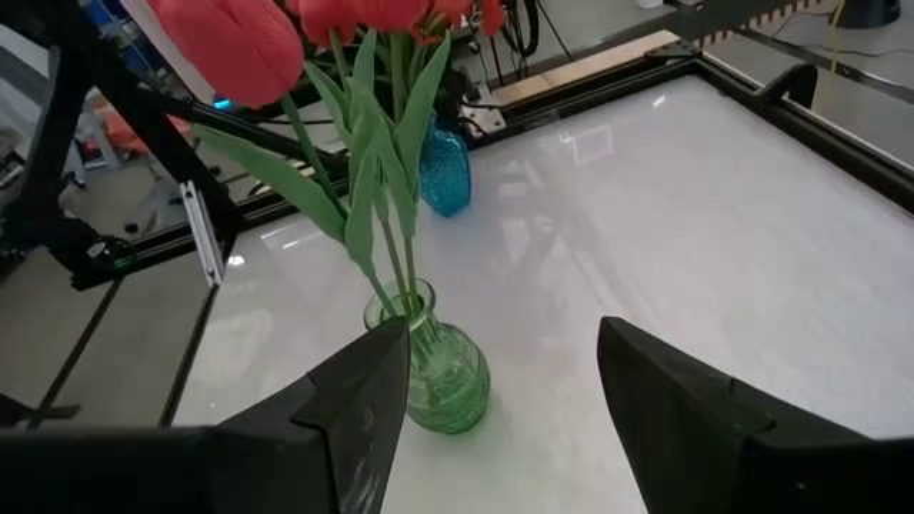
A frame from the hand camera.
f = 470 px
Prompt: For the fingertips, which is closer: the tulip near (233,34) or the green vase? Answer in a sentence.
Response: Of the tulip near (233,34) and the green vase, the one with less distance to the fingertips is the tulip.

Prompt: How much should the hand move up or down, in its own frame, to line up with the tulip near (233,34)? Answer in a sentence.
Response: The TCP, moving up or down in the gripper's own frame to center on the tulip near (233,34), needs to go 7.1 cm up.

